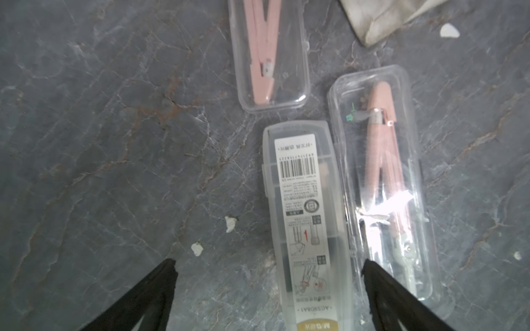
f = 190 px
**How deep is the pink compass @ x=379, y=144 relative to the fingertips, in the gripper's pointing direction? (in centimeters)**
4.7 cm

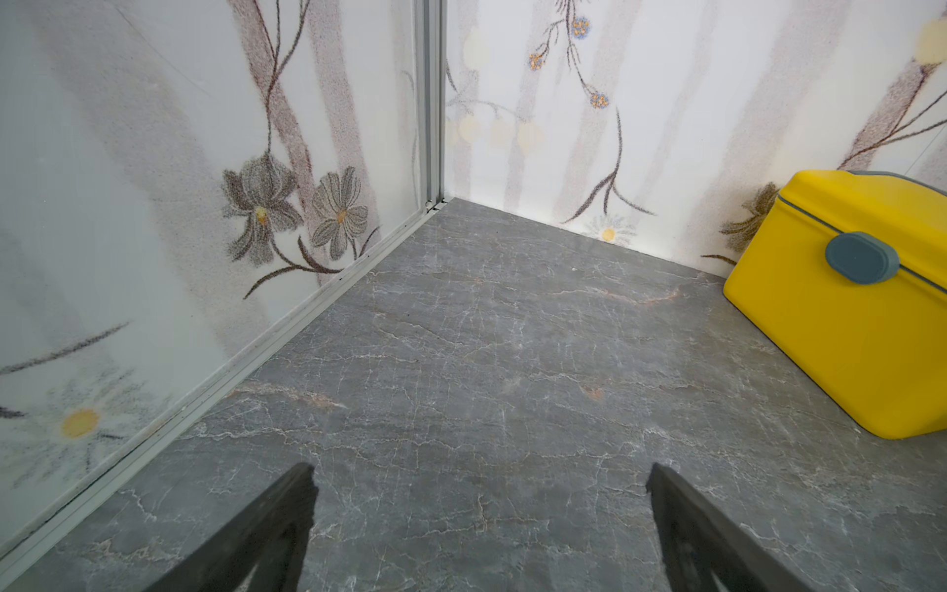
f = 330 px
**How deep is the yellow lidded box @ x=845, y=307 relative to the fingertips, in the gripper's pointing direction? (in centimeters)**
20.2 cm

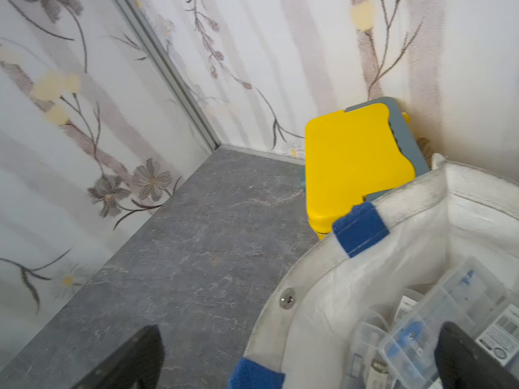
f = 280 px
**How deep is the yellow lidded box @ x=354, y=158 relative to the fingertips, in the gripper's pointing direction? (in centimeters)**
30.1 cm

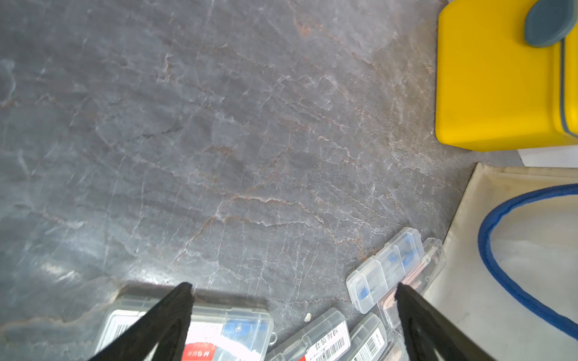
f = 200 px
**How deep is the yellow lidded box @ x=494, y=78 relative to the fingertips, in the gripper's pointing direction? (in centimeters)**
20.9 cm

